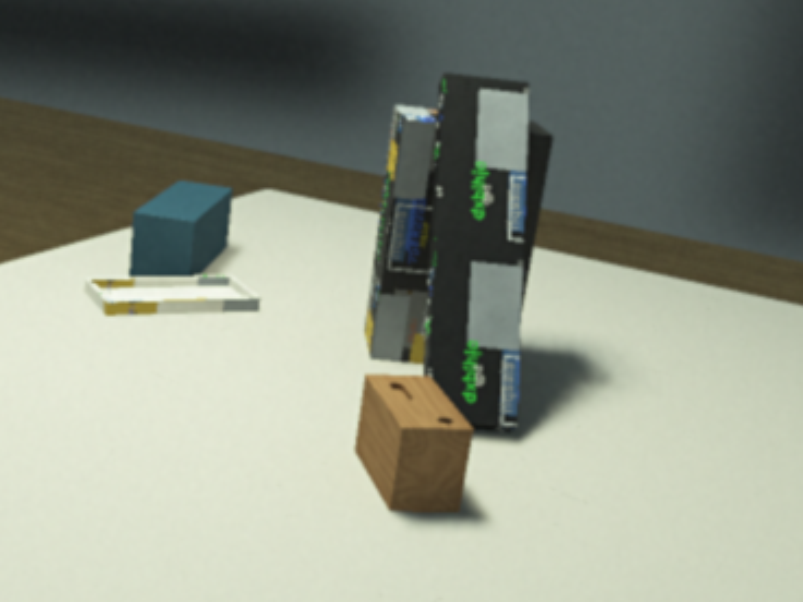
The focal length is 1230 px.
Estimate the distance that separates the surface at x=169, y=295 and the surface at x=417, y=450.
Around 0.377 meters
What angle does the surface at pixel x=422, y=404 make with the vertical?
Around 88°
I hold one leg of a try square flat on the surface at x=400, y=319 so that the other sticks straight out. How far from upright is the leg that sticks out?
Around 90°
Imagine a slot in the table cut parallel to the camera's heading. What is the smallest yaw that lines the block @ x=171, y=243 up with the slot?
Around 3°
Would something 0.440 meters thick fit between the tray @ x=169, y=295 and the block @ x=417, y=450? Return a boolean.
False
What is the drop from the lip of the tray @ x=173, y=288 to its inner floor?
Around 0.008 meters
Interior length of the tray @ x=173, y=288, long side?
Around 0.118 meters
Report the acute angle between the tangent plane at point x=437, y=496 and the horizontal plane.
Around 90°
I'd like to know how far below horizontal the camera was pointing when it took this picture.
Around 16°
